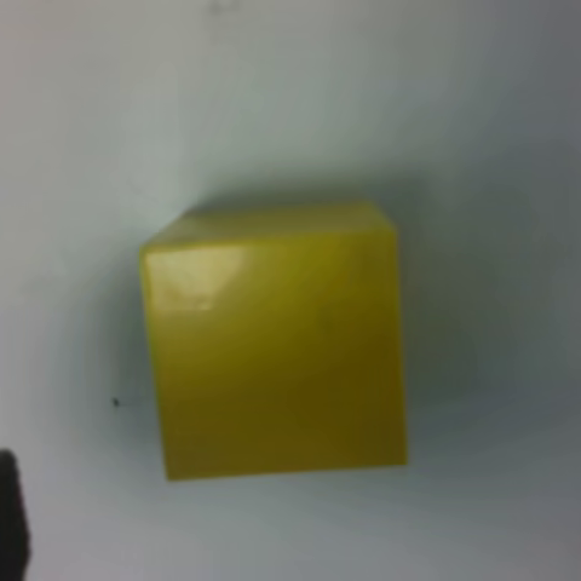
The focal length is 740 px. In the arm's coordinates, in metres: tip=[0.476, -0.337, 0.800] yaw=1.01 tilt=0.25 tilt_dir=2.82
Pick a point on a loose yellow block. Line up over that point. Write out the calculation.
Loose yellow block: at (275, 343)
Spot straight below the gripper: (292, 473)
Offset right in the image ≈ -0.003 m
Offset up in the image ≈ 0.022 m
Image right, in the arm's axes = (cos(yaw), sin(yaw)) = (cos(1.01), sin(1.01)) = (0.532, 0.847)
Image up, in the arm's axes = (-sin(yaw), cos(yaw)) = (-0.847, 0.532)
Move = offset right × image right + offset up × image up = -0.003 × (0.532, 0.847) + 0.022 × (-0.847, 0.532) = (-0.020, 0.009) m
New position = tip + move = (0.476, -0.337) + (-0.020, 0.009) = (0.456, -0.328) m
Distance to move = √((-0.020)² + 0.009²) = 0.022 m
Already lined up (within 0.02 m)? 0.022 ≥ 0.02, so no
